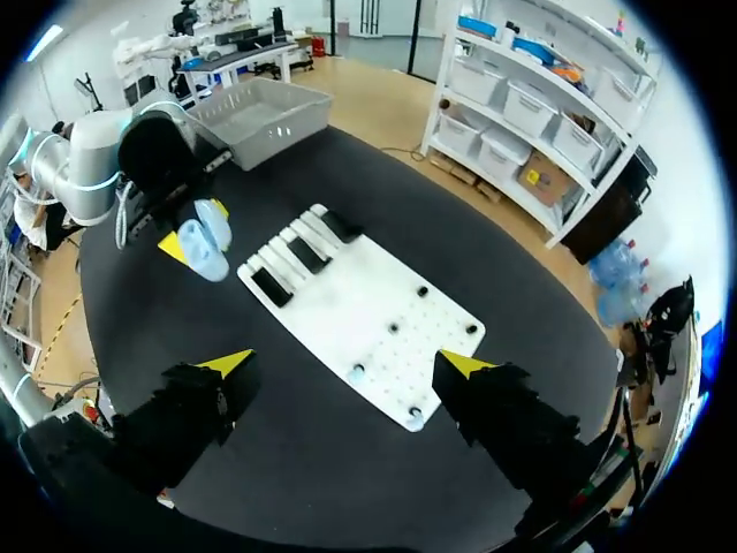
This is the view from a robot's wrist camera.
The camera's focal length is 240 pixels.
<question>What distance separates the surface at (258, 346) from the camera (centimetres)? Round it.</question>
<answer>~26 centimetres</answer>
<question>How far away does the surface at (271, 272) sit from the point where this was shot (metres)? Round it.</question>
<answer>~0.30 metres</answer>
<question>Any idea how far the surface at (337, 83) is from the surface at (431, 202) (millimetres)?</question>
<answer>~2857 millimetres</answer>
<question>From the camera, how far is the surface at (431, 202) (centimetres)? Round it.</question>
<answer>~38 centimetres</answer>
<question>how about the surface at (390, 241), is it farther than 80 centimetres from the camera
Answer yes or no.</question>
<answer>No</answer>
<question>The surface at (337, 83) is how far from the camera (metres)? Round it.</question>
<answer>~2.28 metres</answer>
